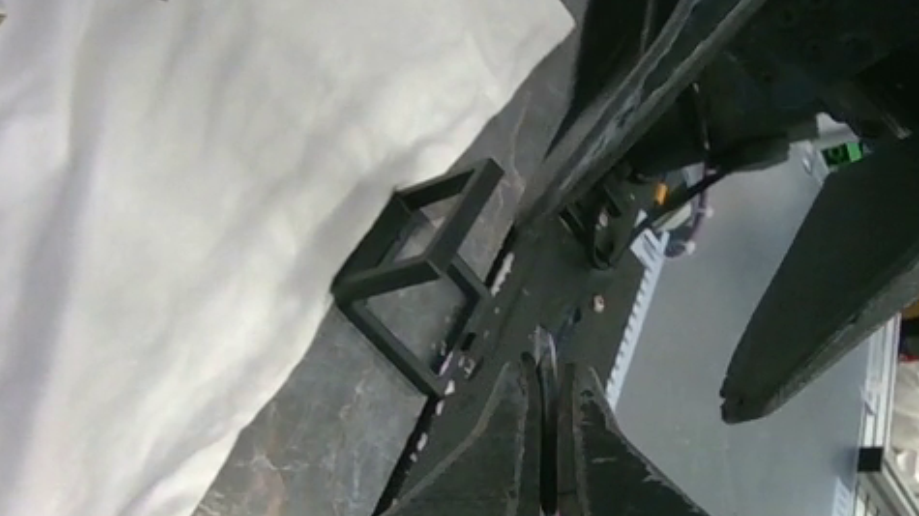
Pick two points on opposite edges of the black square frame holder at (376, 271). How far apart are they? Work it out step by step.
True size ≈ 9.6 cm
Opposite edges: (381, 352), (467, 169)
Apparent size = √((467 - 381)² + (352 - 169)²) = 202 px
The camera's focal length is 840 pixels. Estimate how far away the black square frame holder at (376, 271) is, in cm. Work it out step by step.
Depth = focal length · true size / apparent size = 840 · 9.6 / 202 = 39.9 cm
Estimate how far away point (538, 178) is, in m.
0.155
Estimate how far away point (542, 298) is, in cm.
50.4
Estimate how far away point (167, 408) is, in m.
0.314
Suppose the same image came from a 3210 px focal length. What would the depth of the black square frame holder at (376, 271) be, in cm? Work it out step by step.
Depth = focal length · true size / apparent size = 3210 · 9.6 / 202 = 152.6 cm
